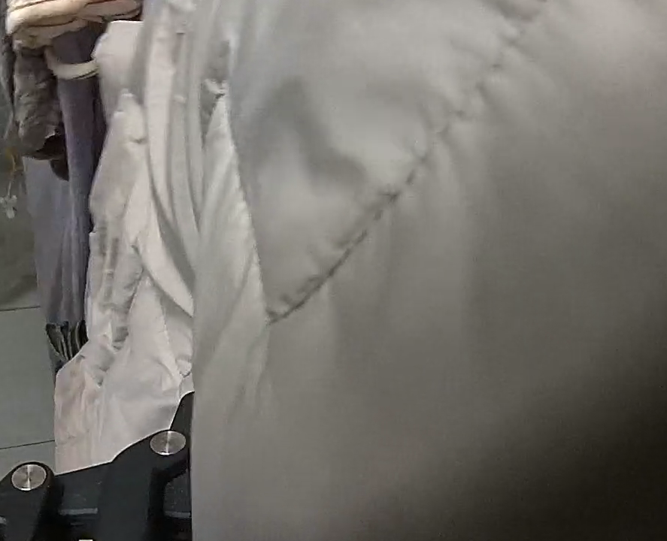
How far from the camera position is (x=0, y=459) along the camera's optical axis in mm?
1585

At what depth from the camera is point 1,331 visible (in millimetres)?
1955

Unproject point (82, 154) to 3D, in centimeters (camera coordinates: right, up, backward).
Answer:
(-33.8, 15.5, -55.8)

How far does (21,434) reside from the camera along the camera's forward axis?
1717mm

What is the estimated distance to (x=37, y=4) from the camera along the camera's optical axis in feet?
1.097

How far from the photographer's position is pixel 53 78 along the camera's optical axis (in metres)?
0.457

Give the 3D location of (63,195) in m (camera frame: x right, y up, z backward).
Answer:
(-0.556, 0.150, -0.850)

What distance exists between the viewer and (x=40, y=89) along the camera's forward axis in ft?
1.485

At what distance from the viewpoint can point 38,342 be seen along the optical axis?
2.093m

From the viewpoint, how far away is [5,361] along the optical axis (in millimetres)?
1881

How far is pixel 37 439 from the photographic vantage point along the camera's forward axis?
175.5 cm

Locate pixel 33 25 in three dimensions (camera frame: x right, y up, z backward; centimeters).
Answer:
(-29.9, 24.6, -35.5)
